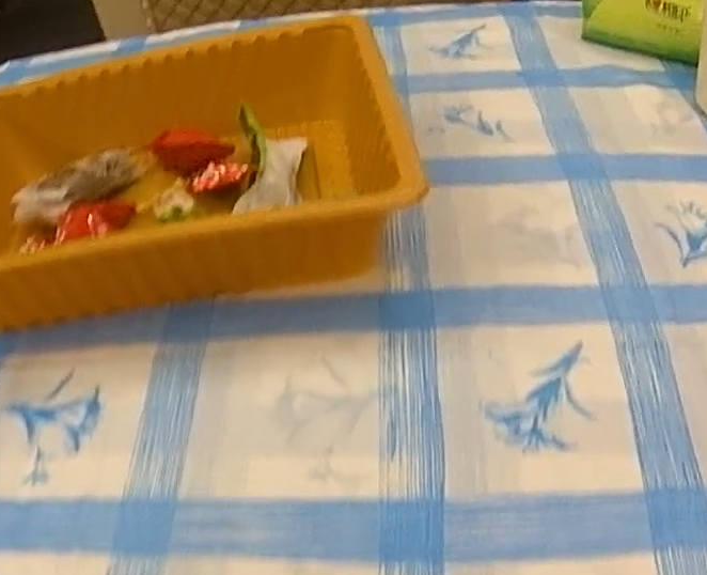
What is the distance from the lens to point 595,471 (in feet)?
1.046

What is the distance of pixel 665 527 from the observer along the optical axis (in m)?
0.296

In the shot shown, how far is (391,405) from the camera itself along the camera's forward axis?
0.355 m

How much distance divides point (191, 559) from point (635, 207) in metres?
0.312

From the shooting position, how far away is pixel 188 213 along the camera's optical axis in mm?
459

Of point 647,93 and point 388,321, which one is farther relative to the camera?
point 647,93

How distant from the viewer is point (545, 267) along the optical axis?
1.350ft

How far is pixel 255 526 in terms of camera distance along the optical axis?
31.3 centimetres

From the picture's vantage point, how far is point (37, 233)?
0.482m

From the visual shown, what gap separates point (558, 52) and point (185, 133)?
0.296 meters

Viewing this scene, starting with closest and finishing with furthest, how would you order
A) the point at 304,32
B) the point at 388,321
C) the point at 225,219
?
the point at 225,219 → the point at 388,321 → the point at 304,32

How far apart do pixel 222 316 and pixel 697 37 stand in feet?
1.358

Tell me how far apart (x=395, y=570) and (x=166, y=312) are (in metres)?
0.191

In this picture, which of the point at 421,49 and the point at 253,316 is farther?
the point at 421,49

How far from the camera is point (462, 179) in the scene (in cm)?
47.5

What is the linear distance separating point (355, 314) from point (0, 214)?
24.8 cm

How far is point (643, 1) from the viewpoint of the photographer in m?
0.551

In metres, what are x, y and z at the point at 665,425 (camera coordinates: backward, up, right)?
(-0.333, -0.055, 0.140)

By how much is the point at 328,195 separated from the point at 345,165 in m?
0.030

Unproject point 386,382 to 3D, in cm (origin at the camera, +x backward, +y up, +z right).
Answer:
(-36.5, -4.3, 1.5)

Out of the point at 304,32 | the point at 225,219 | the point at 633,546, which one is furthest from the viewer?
the point at 304,32

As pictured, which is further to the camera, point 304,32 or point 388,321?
point 304,32

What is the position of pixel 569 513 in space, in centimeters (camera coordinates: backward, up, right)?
(-30.5, -8.6, 8.9)
